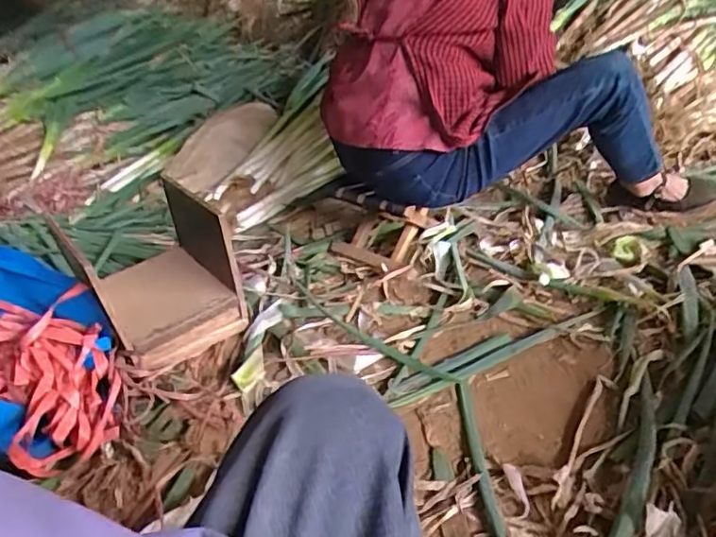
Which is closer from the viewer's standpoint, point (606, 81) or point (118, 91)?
point (606, 81)

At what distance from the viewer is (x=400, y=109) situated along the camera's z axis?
1.12 meters

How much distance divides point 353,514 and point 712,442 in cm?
70.3

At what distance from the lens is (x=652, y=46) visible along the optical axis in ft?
5.76

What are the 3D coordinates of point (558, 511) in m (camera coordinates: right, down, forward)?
(0.267, 0.323, 0.784)

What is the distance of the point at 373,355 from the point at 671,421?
1.606 feet

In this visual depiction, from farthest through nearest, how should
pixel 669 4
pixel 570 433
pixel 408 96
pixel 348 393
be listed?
1. pixel 669 4
2. pixel 408 96
3. pixel 570 433
4. pixel 348 393

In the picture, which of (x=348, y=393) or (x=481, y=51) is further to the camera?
(x=481, y=51)

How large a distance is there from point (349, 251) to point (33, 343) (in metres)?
0.69

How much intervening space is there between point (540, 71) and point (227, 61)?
1.33m

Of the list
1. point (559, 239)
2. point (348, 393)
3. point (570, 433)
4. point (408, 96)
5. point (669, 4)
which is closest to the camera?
point (348, 393)

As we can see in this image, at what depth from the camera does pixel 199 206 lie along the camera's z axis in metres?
1.16

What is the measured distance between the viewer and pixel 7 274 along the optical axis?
1.04m

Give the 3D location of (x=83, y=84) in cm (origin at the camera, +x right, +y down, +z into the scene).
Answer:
(-93.1, -62.3, 199.9)

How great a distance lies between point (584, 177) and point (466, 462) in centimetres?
98.4

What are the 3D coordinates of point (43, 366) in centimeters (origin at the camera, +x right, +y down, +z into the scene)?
(-52.3, 16.3, 98.0)

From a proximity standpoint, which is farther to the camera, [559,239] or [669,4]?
[669,4]

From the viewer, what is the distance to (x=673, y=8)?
5.855 feet

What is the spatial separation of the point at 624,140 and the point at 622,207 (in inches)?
11.60

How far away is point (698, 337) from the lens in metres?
1.01

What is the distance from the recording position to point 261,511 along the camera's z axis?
0.35 m

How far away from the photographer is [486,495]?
32.38 inches

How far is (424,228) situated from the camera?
134.1 centimetres
